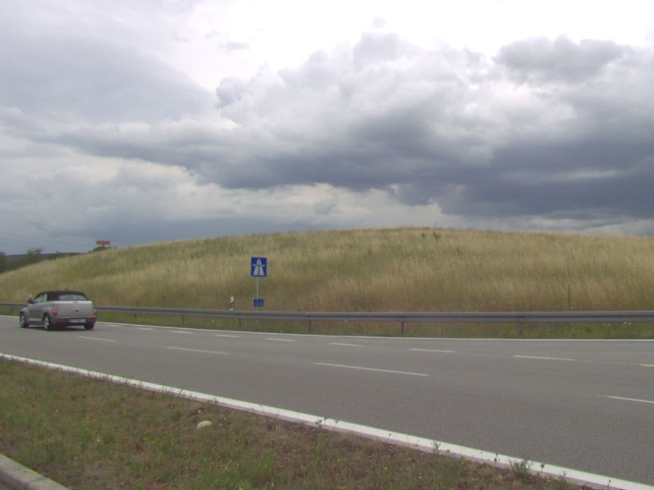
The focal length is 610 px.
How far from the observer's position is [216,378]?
33.3ft

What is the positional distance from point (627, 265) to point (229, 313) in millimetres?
20405

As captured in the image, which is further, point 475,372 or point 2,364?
point 2,364

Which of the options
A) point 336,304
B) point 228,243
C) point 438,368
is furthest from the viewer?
point 228,243

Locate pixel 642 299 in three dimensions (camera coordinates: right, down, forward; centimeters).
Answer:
(1198, 197, 2230)

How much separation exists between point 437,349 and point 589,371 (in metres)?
5.38

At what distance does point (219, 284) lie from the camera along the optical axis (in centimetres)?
3859

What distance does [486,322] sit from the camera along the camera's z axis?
18768mm

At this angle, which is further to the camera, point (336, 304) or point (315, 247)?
point (315, 247)

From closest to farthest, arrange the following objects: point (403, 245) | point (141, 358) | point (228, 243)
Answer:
point (141, 358) < point (403, 245) < point (228, 243)

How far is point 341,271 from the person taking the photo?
38319 mm

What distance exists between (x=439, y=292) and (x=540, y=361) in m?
15.4

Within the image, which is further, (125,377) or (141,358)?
(141,358)

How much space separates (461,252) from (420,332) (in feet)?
56.2

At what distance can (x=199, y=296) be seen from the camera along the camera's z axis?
36644mm

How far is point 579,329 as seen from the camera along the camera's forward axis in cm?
2045

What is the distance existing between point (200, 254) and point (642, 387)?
49639 millimetres

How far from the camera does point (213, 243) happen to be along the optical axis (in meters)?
64.8

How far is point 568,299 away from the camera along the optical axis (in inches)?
901

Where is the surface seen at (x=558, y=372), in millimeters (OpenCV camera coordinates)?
(3998, 2142, 10197)

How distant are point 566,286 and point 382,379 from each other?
646 inches

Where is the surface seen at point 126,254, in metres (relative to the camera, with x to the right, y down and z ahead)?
(-20.14, 1.02, 64.11)

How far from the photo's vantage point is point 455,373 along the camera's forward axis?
1028 centimetres
